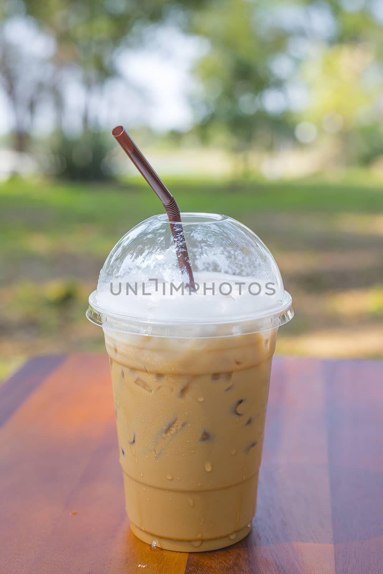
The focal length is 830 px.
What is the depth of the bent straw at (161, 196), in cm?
38.3
